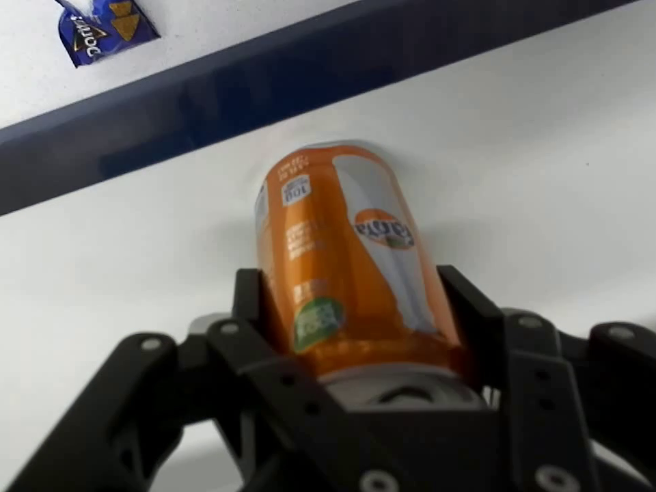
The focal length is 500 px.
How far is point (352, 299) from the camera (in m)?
0.127
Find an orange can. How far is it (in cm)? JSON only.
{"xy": [357, 309], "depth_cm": 12.5}
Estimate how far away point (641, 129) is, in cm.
20.3
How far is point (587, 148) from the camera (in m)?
0.206
